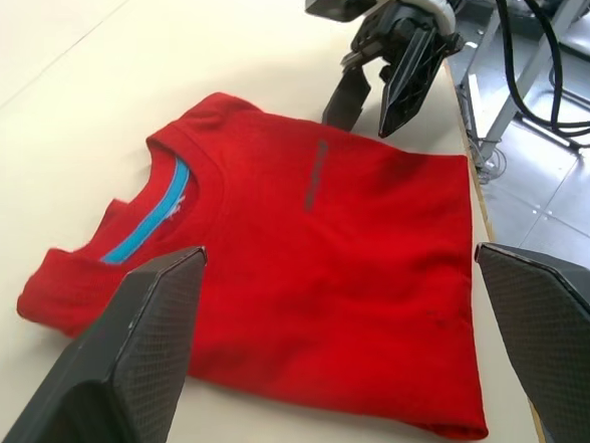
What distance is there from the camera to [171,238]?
230mm

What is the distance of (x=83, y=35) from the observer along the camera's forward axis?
16.34 inches

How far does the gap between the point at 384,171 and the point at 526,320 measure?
0.208 meters

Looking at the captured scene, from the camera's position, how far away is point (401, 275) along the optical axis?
0.743 ft

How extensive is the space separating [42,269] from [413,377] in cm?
19.7

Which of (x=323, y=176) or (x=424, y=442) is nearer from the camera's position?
(x=424, y=442)

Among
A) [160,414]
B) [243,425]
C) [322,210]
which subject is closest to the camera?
[160,414]

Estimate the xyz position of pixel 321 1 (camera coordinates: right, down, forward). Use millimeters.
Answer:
(18, -154, 275)

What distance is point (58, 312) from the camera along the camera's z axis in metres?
0.192

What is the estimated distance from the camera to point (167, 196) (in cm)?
25.1

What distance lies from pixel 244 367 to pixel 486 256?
12.6cm

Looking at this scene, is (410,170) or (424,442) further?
(410,170)

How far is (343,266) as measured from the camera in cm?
22.8

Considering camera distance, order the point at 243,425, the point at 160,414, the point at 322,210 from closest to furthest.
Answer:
the point at 160,414 < the point at 243,425 < the point at 322,210

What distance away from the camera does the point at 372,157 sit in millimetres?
286

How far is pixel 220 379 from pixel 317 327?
5.3cm

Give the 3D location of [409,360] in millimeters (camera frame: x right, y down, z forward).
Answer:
(56, 68, 192)

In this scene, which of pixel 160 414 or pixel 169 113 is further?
pixel 169 113

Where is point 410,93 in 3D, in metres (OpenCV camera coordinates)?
(0.079, -0.087, 0.269)

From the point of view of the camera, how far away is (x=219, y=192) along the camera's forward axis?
25.7 centimetres

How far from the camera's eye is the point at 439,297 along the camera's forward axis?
0.217 meters

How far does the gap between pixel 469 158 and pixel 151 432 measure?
0.304 m

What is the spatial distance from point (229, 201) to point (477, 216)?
170 mm
